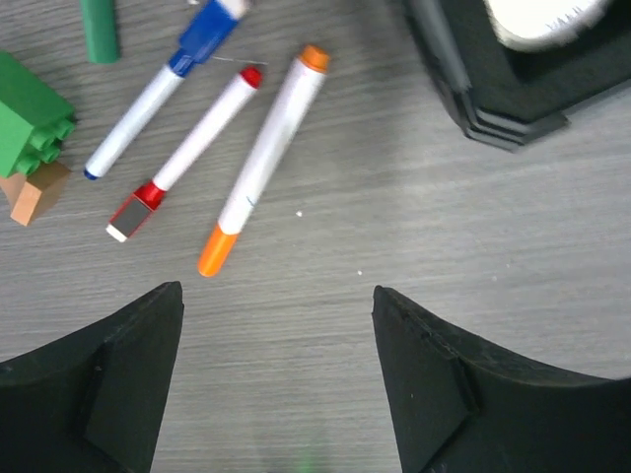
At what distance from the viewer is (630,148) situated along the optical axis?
0.187 metres

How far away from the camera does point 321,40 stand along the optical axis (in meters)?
0.172

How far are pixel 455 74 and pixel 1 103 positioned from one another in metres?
0.168

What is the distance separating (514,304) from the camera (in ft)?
0.754

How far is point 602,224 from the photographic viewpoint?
0.671 ft

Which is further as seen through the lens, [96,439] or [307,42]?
[307,42]

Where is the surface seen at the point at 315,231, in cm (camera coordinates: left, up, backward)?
(0.1, 0.3, -21.5)

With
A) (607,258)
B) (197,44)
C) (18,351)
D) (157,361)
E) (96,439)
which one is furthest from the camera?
(18,351)

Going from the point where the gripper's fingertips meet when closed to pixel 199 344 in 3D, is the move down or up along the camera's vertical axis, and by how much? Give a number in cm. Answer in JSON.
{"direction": "down", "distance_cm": 4.8}

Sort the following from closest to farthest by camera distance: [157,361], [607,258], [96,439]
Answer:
[96,439] → [157,361] → [607,258]

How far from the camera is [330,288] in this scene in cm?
23.2

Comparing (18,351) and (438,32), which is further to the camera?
(18,351)

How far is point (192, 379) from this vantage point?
27.7 cm

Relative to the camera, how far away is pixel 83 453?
7.3 cm

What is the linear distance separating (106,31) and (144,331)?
0.131 metres

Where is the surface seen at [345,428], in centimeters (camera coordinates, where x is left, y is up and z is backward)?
(-2.0, -13.0, -28.9)

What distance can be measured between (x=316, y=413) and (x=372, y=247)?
0.133 metres

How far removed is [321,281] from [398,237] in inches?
1.85

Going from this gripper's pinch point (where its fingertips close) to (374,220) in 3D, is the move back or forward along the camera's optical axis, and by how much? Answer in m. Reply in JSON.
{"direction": "forward", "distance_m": 0.062}

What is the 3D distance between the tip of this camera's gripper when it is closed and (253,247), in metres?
0.077

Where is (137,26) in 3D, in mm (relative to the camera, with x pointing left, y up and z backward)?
(74, 88, -172)

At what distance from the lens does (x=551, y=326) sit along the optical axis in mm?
236

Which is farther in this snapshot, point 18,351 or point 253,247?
point 18,351

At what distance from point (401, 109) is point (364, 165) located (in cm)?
2.9

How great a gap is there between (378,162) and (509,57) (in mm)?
73

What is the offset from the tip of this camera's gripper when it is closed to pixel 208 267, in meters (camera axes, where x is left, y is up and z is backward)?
(0.042, 0.003, -0.069)

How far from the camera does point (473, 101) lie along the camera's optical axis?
131 millimetres
